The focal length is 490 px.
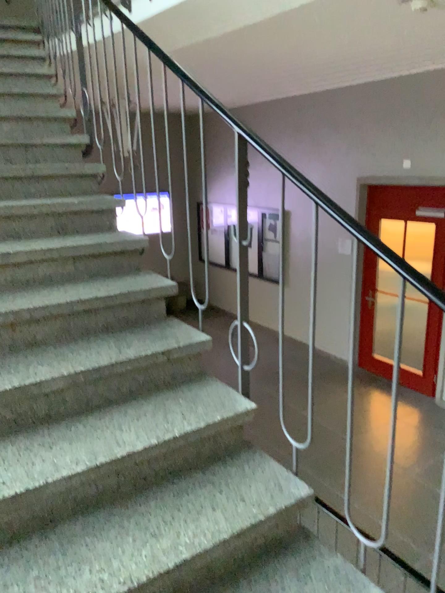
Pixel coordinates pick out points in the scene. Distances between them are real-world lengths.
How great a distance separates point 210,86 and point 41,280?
324 centimetres

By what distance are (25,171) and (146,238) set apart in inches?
35.8

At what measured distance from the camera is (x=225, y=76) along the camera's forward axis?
4406mm

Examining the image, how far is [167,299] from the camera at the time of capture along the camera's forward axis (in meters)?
2.21

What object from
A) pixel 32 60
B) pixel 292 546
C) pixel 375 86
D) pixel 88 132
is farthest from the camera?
pixel 375 86

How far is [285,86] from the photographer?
190 inches

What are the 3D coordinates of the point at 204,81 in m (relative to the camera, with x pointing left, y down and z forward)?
(0.16, -1.88, 4.45)

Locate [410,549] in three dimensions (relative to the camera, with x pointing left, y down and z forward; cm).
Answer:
(-137, 188, 359)

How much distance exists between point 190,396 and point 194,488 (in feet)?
1.14

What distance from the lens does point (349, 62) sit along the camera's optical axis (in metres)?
4.07

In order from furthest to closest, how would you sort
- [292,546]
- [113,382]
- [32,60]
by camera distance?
[32,60] > [113,382] > [292,546]

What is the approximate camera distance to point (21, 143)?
2.91 m

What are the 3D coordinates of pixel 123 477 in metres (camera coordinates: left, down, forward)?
(0.29, 0.56, 1.48)

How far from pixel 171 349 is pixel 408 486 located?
129 inches

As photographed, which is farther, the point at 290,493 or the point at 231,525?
the point at 290,493

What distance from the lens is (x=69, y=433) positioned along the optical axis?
1.57 meters

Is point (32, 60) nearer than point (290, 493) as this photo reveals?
No

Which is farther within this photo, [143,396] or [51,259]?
[51,259]

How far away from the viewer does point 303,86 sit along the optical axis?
486 cm

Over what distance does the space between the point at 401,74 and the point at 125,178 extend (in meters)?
3.34

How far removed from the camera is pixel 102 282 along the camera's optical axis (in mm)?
2150

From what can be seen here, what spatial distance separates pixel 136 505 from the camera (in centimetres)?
148

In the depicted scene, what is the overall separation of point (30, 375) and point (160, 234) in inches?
36.4
